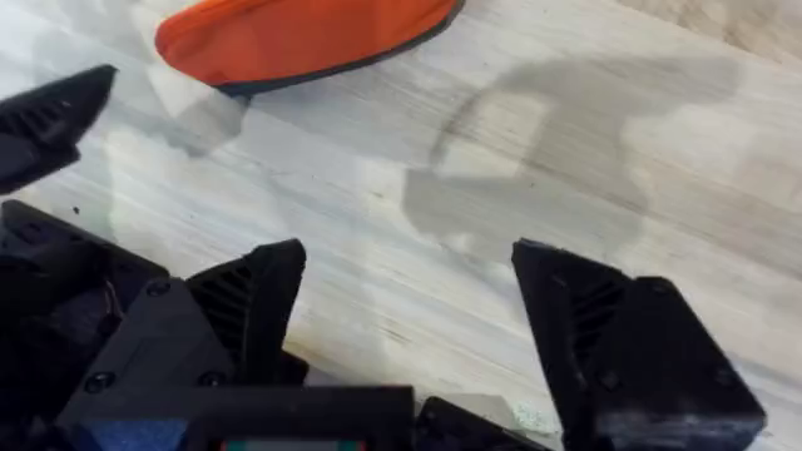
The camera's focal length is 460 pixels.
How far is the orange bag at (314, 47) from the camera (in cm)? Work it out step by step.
Real size ≈ 19.0 cm
Opposite edges: (157, 47), (407, 47)
Apparent size = 407 − 157 = 250 px
Depth = focal length × real size / apparent size = 460 × 19.0 / 250 = 35.0 cm
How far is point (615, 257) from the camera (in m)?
0.388
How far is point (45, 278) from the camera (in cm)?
41.7
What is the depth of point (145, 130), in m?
0.447
